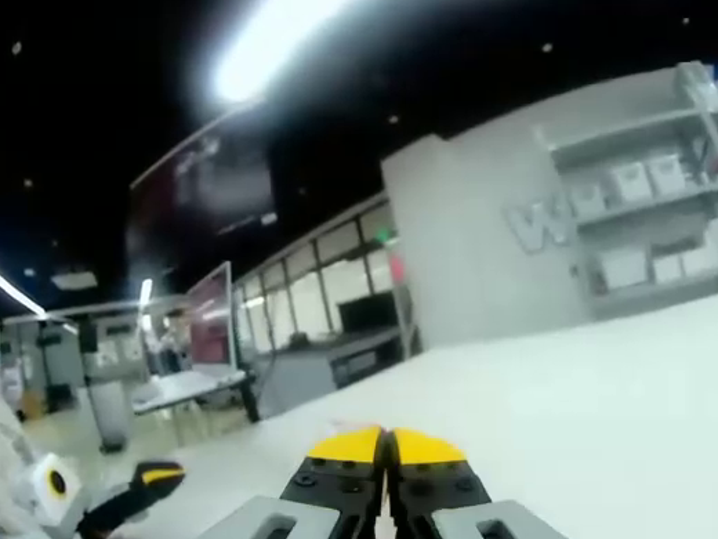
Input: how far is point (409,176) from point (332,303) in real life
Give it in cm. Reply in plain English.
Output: In the real scene, point (332,303) and point (409,176) are separated by 228.7 centimeters, point to point.
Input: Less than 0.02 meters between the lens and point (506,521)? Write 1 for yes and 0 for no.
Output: 0
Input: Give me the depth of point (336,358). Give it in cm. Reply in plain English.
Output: The depth of point (336,358) is 227.5 centimeters.
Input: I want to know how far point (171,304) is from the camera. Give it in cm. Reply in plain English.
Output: The camera is separated from point (171,304) by 424.1 centimeters.
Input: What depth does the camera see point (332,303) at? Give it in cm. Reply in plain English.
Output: From the lens, point (332,303) is about 448.6 centimeters away.
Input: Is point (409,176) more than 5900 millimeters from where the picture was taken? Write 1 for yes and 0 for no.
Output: 0
